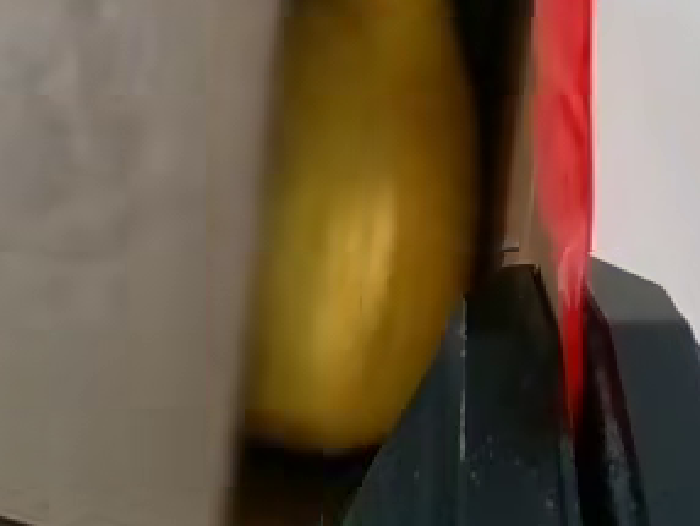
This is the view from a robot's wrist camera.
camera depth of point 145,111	11.4 centimetres.
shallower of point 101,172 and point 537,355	Point 537,355.
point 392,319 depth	13.1 centimetres.
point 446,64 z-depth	14.0 centimetres.
